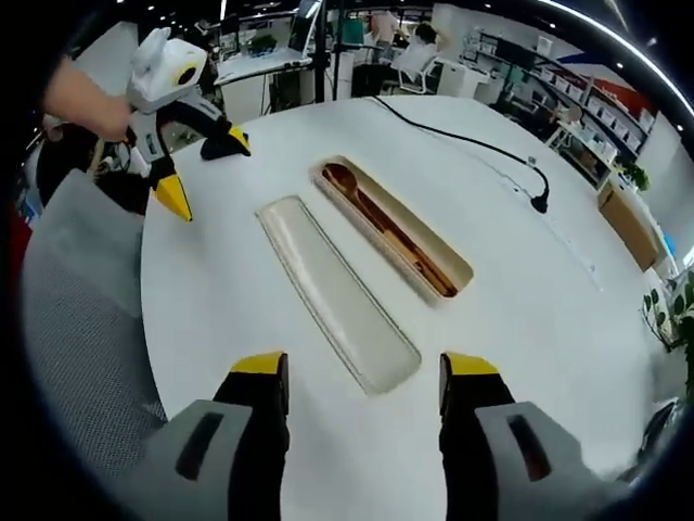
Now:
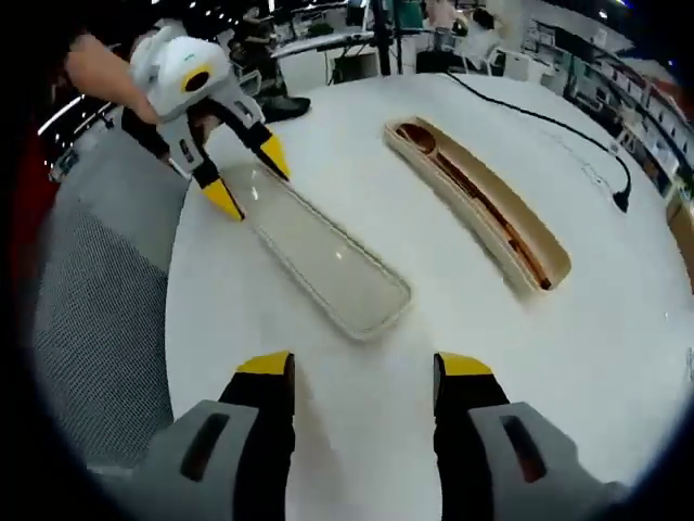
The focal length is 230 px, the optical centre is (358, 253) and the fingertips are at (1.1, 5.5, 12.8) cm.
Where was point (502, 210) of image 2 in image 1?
[413, 236]
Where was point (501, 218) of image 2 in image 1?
[411, 244]
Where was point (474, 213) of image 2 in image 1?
[385, 244]
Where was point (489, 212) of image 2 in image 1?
[399, 240]
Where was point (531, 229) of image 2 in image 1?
[438, 249]
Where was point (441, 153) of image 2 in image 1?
[361, 190]
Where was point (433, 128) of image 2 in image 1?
[353, 167]
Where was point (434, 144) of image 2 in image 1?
[354, 183]
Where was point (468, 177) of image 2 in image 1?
[384, 210]
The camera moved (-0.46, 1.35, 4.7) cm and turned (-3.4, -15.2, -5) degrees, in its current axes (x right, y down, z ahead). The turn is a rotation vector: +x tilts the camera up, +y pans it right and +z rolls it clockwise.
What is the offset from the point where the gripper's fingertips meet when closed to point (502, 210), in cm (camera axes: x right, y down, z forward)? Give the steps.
Match in image 1: (413, 236)
Lens distortion: too large to triangulate
Estimated depth ~ 16.9 cm
Right of the camera ~ 12.5 cm
Down from the camera ~ -3.8 cm
From the fingertips = (right, down, depth) - fingertips = (12.5, -3.8, 16.9) - (1.1, 5.5, 12.8) = (11.4, -9.3, 4.1) cm
Between the fingers? no
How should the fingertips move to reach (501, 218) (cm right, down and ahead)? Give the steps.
Match in image 1: (411, 244)
Lens distortion: too large to triangulate
Estimated depth ~ 16.4 cm
Right of the camera ~ 12.0 cm
Down from the camera ~ -2.9 cm
From the fingertips = (right, down, depth) - fingertips = (12.0, -2.9, 16.4) - (1.1, 5.5, 12.8) = (10.9, -8.4, 3.6) cm
Between the fingers? no
